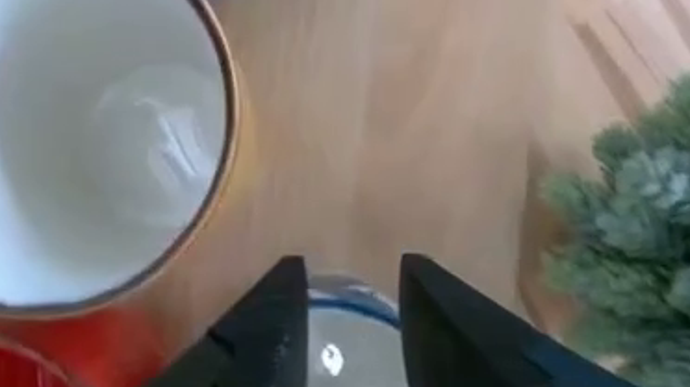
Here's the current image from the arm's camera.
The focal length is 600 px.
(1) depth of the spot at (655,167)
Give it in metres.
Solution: 0.195 m
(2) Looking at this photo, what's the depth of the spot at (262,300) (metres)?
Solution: 0.084 m
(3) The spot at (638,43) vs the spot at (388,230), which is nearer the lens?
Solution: The spot at (388,230)
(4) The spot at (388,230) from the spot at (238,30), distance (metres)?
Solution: 0.106 m
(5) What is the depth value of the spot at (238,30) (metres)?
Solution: 0.251 m
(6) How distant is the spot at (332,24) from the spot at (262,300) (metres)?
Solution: 0.190 m
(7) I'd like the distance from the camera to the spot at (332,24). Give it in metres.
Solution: 0.253 m
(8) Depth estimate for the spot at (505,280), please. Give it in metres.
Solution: 0.259 m
